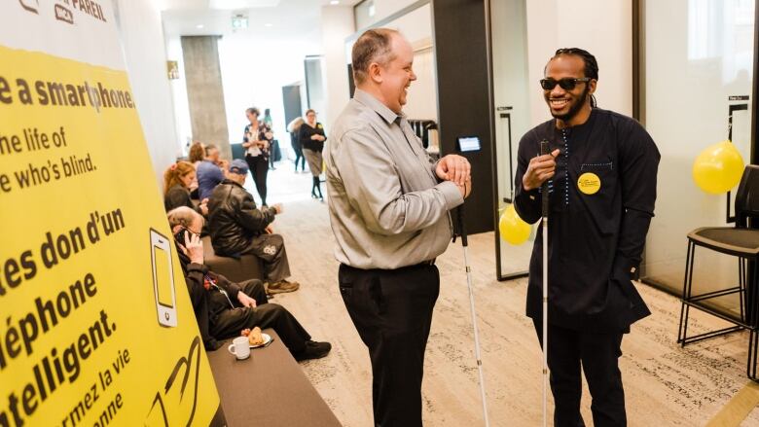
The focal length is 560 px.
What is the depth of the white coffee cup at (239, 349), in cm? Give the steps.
Opposite edges: (240, 336), (240, 360)
Actual size: about 12.1 cm
Apparent size = 360 - 336 = 24 px
Depth = focal length * actual size / apparent size = 560 * 12.1 / 24 = 282.3 cm
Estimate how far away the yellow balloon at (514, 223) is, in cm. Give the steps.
Opposite edges: (511, 204), (511, 245)
Actual size: about 31.4 cm
Apparent size = 245 - 204 = 41 px
Depth = focal length * actual size / apparent size = 560 * 31.4 / 41 = 428.9 cm
